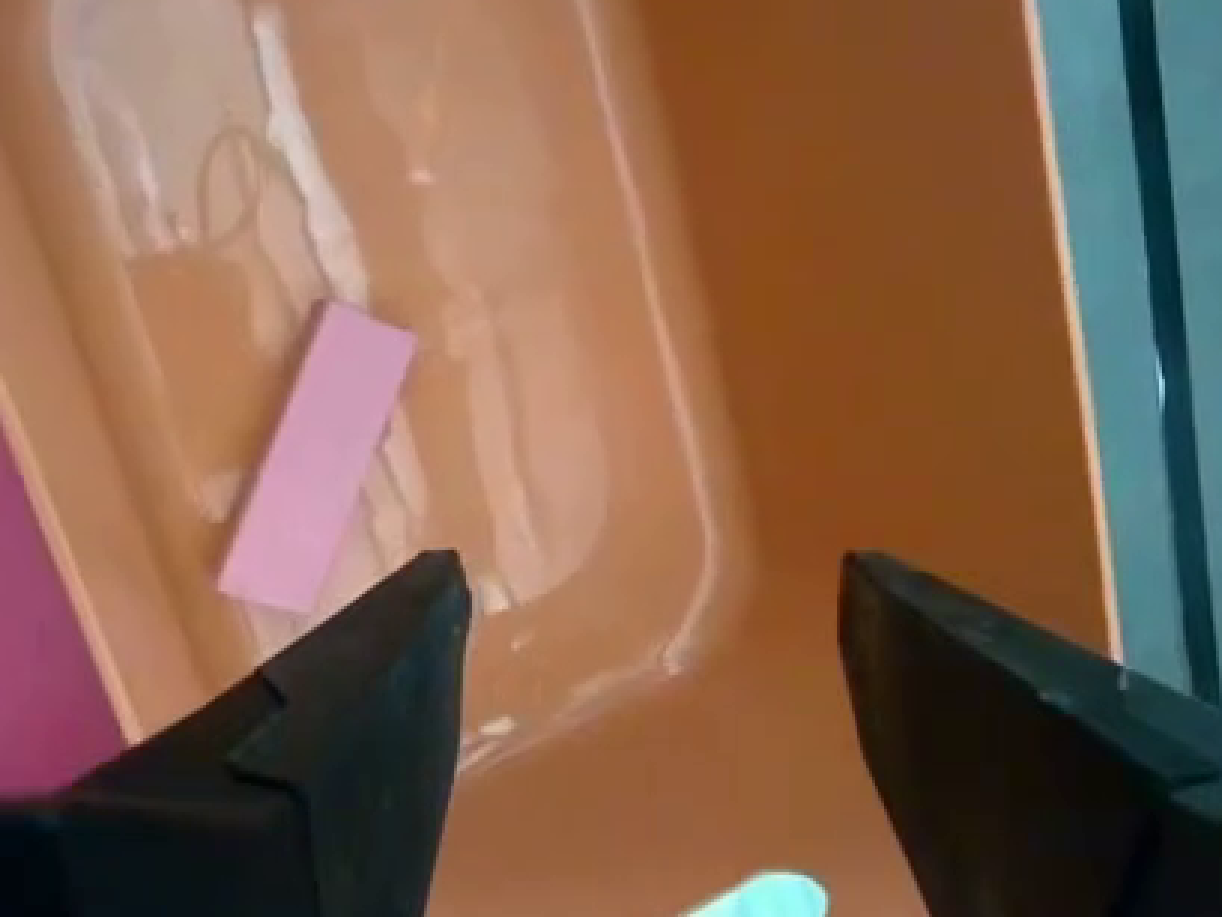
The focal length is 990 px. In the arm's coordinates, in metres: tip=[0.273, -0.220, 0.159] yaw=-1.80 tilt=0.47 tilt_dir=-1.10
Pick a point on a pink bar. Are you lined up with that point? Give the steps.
Pink bar: at (318, 461)
Where the gripper would land: (369, 479)
Error right in the picture ≈ -0.015 m
Error up in the picture ≈ 0.007 m
Picture right, in the arm's axes = (cos(yaw), sin(yaw)) = (cos(-1.80), sin(-1.80)) = (-0.227, -0.974)
Picture up, in the arm's axes = (-sin(yaw), cos(yaw)) = (0.974, -0.227)
Move = error right × picture right + error up × picture up = -0.015 × (-0.227, -0.974) + 0.007 × (0.974, -0.227) = (0.010, 0.013) m
Goal = tip + move = (0.273, -0.220) + (0.010, 0.013) = (0.283, -0.207) m
Length of the move = √(0.010² + 0.013²) = 0.016 m
Lined up (within 0.02 m)? 0.016 < 0.02, so yes
